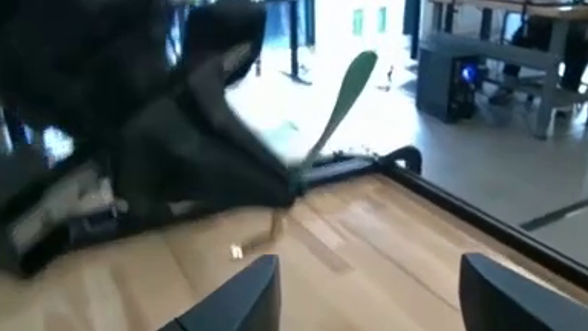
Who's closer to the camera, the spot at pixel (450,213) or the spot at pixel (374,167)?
Looking at the spot at pixel (450,213) and the spot at pixel (374,167), the camera sits closer to the spot at pixel (450,213).

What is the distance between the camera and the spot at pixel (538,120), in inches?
The camera depth at the spot at pixel (538,120) is 128.0 inches.

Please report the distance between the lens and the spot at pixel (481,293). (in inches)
The photo places the spot at pixel (481,293) at a depth of 3.5 inches.

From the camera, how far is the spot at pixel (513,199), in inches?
The spot at pixel (513,199) sits 97.3 inches from the camera.

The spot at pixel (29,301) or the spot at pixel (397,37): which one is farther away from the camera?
Between the spot at pixel (29,301) and the spot at pixel (397,37), the greater distance from the camera belongs to the spot at pixel (397,37).

